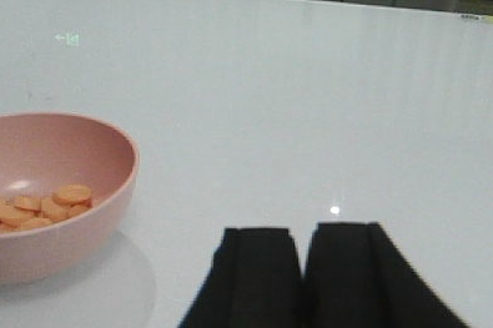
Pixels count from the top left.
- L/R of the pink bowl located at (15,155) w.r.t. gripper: Left.
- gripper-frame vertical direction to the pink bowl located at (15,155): Down.
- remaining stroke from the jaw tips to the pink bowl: 10.7 inches.
